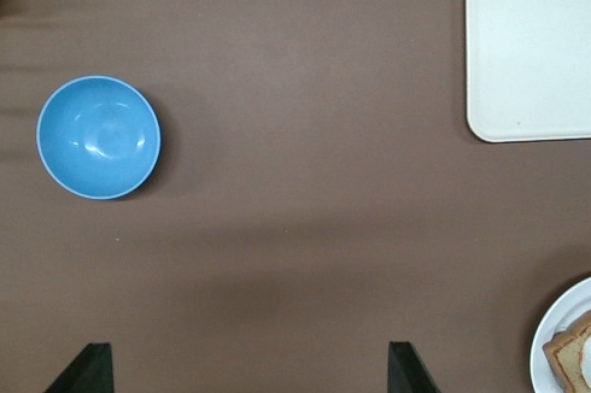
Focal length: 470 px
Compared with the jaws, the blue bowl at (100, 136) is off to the left.
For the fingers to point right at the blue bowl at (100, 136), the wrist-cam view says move up.
